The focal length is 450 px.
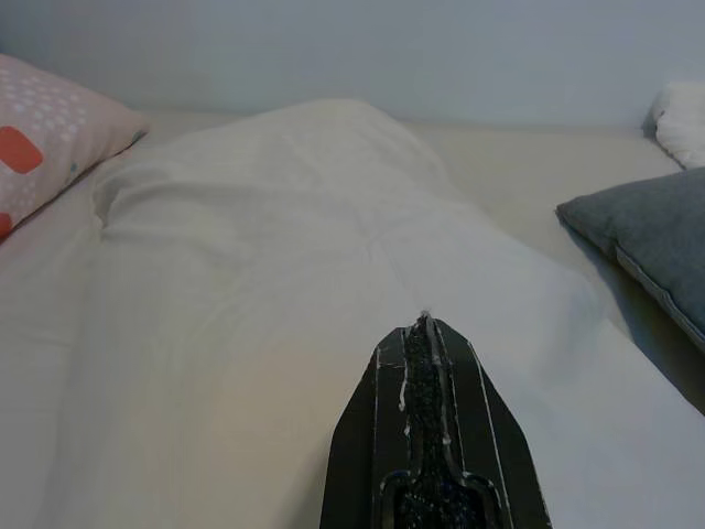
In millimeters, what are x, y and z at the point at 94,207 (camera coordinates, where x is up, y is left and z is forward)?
(80, 349, 600)

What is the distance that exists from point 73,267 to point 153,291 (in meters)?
0.32

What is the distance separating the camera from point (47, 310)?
44.3 cm

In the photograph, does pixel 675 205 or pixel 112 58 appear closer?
pixel 675 205

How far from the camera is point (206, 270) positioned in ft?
0.83

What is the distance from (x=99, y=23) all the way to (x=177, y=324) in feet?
2.82

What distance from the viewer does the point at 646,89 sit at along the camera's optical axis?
0.82 m

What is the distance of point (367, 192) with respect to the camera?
1.006 feet

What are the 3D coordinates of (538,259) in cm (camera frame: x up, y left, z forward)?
(0.4, -10.5, 25.7)

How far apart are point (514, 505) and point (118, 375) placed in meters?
0.20

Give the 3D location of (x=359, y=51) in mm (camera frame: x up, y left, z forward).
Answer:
(400, -9, 827)

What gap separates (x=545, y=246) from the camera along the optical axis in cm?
52.8

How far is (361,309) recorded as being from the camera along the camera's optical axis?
0.718 feet

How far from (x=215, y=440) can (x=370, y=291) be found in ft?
0.33

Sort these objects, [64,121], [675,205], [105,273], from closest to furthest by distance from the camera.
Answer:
[105,273], [675,205], [64,121]

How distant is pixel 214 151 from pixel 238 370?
0.24m

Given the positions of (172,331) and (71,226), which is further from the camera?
(71,226)

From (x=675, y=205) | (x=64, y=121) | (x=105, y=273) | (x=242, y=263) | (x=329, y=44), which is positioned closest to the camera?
(x=242, y=263)

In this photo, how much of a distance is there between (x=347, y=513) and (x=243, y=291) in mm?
182

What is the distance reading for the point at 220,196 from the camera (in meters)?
0.31

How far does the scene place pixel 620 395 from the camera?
20.3 cm

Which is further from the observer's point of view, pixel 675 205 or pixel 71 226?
pixel 71 226

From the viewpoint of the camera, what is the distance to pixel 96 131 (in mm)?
686
